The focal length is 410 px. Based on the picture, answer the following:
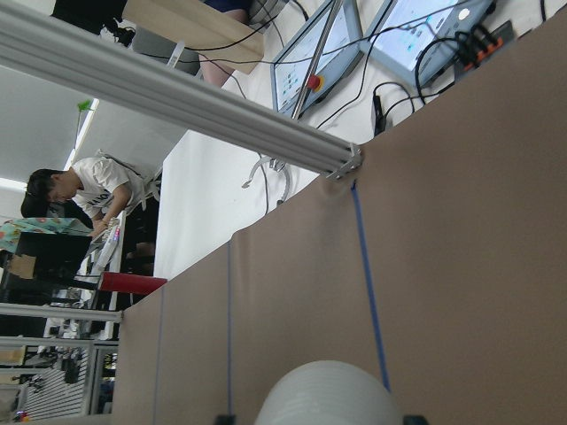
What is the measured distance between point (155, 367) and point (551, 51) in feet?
3.718

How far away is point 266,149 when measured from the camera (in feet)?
1.854

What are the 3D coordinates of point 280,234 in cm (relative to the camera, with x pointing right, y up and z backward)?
(-0.8, -4.4, -78.0)

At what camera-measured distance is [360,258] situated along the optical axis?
59.6 cm

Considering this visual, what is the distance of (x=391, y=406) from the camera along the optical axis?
193 mm

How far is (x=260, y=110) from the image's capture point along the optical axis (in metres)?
0.527

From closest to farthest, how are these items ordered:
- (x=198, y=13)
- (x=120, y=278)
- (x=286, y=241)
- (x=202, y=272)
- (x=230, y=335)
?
1. (x=286, y=241)
2. (x=230, y=335)
3. (x=202, y=272)
4. (x=198, y=13)
5. (x=120, y=278)

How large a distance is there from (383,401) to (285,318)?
529 millimetres

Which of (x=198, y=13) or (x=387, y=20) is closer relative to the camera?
(x=387, y=20)

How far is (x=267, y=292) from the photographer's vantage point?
77.5cm

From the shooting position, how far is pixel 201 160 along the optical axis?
147.0 cm

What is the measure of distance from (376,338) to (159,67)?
1.408 ft

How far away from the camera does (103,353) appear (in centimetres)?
198.0

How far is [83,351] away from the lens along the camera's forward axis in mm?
2022

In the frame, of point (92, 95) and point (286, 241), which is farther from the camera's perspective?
point (286, 241)

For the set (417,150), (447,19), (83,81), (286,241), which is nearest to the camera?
(83,81)

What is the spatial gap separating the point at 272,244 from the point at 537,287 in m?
0.478

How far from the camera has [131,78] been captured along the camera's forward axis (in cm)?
44.5

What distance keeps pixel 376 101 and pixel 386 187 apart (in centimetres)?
20.4

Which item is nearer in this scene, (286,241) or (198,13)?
(286,241)

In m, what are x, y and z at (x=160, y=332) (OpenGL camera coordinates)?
(-0.353, -0.346, -1.167)

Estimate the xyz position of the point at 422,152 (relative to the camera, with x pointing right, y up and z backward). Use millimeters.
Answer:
(183, 78, -544)

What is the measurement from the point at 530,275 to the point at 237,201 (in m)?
0.861
